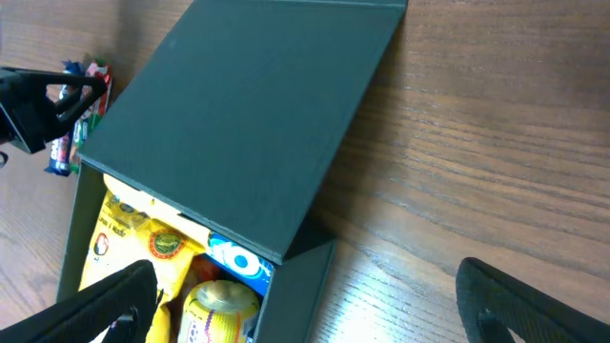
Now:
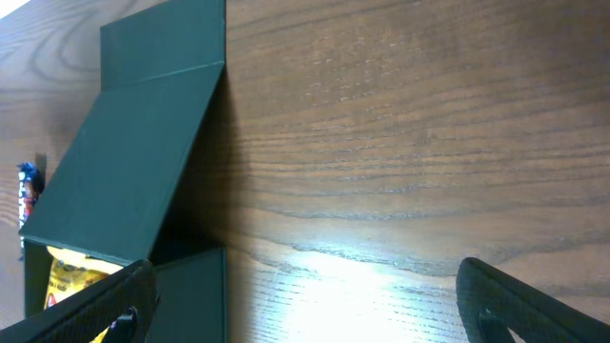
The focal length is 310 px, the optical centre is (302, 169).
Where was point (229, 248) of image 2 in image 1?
[341, 242]
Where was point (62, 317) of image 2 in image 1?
on the gripper
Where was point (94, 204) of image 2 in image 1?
[193, 146]
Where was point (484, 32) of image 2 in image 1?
out of view
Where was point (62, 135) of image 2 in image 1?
[127, 40]
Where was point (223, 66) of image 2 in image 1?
[403, 12]
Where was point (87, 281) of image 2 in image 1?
[152, 233]
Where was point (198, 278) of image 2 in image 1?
[309, 274]
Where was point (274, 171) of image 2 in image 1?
[442, 170]
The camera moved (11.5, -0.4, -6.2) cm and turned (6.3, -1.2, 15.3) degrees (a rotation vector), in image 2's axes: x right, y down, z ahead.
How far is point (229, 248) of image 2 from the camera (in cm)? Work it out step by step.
In image 1: (341, 242)
Lens distortion: small
Without the rotation = (341, 242) rotated by (-6.3, 1.2, -15.3) degrees = (372, 265)
Parallax in x = 372 - 229 = 143 px
Pixels from centre = 372 - 302 = 70 px
Depth = (focal length * move right - pixels from centre * move ahead) / parallax = (310 * 11.5 - 70 * (-6.2)) / 143 = (3565 - (-434)) / 143 = 3999 / 143 = 28.0 cm
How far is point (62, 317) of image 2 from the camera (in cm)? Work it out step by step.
In image 1: it moves with the camera, so can't triangulate
Depth ≈ 6.2 cm
